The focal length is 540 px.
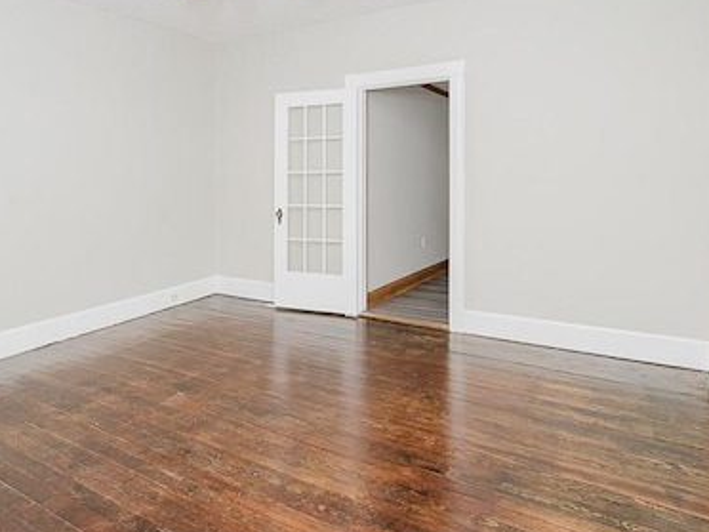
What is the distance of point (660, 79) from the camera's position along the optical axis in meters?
3.83

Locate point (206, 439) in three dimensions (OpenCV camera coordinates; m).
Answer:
(-0.75, 0.86, 2.71)

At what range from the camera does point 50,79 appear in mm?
3966

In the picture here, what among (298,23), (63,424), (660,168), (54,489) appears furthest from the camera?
(298,23)

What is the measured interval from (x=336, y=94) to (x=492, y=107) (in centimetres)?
149

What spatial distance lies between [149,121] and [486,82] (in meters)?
3.07

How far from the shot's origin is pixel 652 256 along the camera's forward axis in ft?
13.1

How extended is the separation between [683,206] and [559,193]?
77 centimetres

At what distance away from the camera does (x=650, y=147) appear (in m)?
3.91

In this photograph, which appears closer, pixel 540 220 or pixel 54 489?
pixel 54 489

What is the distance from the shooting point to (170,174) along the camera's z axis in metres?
5.24

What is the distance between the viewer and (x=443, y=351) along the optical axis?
4186 mm

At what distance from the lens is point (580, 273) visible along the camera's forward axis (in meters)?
4.23

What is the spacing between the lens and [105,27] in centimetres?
436

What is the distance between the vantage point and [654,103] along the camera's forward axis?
3865mm

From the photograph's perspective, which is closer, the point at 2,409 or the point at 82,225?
the point at 2,409

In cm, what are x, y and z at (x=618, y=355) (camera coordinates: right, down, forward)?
(185, 62, 412)

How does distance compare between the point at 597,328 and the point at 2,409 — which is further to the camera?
the point at 597,328

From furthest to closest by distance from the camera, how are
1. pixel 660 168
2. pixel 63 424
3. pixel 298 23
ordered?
pixel 298 23
pixel 660 168
pixel 63 424

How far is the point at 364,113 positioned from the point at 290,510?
3809mm

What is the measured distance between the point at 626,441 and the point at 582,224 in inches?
70.8

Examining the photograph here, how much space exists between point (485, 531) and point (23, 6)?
4.45m

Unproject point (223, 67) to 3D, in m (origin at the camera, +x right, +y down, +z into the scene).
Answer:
(-1.45, -2.18, 5.66)
